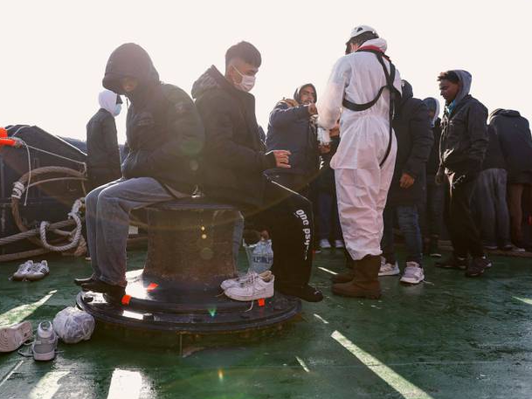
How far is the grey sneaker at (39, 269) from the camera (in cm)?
466.4
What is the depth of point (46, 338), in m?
2.439
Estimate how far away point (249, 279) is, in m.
2.932
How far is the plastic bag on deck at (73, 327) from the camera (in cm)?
266.2
